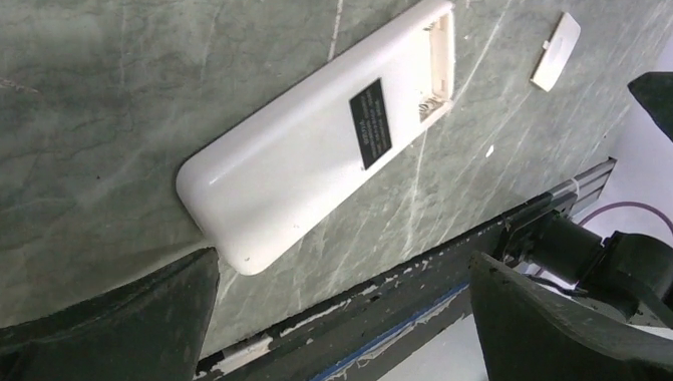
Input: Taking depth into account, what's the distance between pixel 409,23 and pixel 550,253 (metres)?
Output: Around 0.378 m, point to point.
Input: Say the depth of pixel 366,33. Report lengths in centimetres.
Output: Its depth is about 17.4 cm.
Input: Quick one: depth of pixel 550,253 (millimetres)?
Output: That's 455 mm.
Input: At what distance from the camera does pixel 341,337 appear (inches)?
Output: Estimated at 11.0 in.
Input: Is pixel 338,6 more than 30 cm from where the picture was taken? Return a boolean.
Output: False
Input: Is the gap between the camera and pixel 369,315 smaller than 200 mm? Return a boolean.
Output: False
